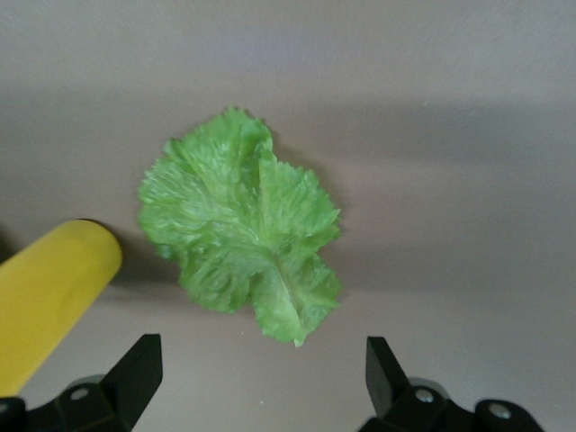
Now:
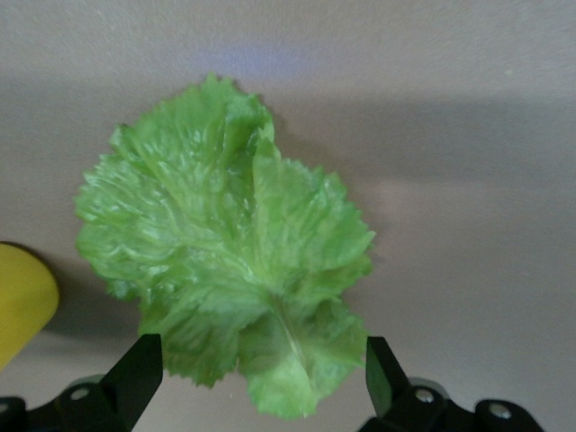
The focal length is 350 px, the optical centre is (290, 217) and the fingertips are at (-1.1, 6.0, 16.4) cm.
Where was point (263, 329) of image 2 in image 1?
[266, 277]
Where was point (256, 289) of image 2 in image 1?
[261, 249]
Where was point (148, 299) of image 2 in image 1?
[185, 258]
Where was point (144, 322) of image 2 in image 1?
[183, 275]
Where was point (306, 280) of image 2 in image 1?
[295, 244]
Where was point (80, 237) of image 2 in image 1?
[141, 214]
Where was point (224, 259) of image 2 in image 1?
[239, 229]
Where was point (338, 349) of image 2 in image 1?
[319, 294]
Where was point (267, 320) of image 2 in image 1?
[269, 271]
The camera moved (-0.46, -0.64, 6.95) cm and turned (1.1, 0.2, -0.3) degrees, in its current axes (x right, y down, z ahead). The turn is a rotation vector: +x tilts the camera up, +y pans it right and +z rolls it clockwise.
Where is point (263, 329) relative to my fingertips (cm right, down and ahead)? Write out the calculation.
Same point in image 1: (266, 277)
Lens distortion: small
With the camera's turn undone = (266, 277) rotated by (-1.1, -0.2, 0.3) degrees = (264, 284)
Disparity in y = 284 - 329 = -45 px
Pixels from centre = 284 - 217 = 67 px
Depth = (focal length * move down - pixels from centre * move ahead) / disparity = (350 * (-0.64) - 67 * 6.95) / (-45) = (-224 - 465.65) / (-45) = -689.65 / (-45) = 15.3 cm
Right of the camera = (x - centre x) * depth / focal length = (263 - 290) * 15.3 / 350 = -1.2 cm
Down from the camera = (y - centre y) * depth / focal length = (329 - 217) * 15.3 / 350 = 4.9 cm
Offset = (right, down, depth) - fingertips = (-1.2, 4.9, 15.3) - (-1.1, 6.0, 16.4) = (-0.1, -1.1, -1.1) cm
Between the fingers? maybe
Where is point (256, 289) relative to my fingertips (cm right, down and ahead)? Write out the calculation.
Same point in image 1: (261, 249)
Lens distortion: small
With the camera's turn undone = (261, 249) rotated by (-1.1, -0.2, 0.3) degrees = (260, 256)
Disparity in y = 256 - 289 = -33 px
Pixels from centre = 256 - 217 = 39 px
Depth = (focal length * move down - pixels from centre * move ahead) / disparity = (350 * (-0.64) - 39 * 6.95) / (-33) = (-224 - 271.05) / (-33) = -495.05 / (-33) = 15.0 cm
Right of the camera = (x - centre x) * depth / focal length = (256 - 290) * 15.0 / 350 = -1.5 cm
Down from the camera = (y - centre y) * depth / focal length = (289 - 217) * 15.0 / 350 = 3.1 cm
Offset = (right, down, depth) - fingertips = (-1.5, 3.1, 15.0) - (-1.1, 6.0, 16.4) = (-0.4, -2.9, -1.4) cm
Between the fingers? no
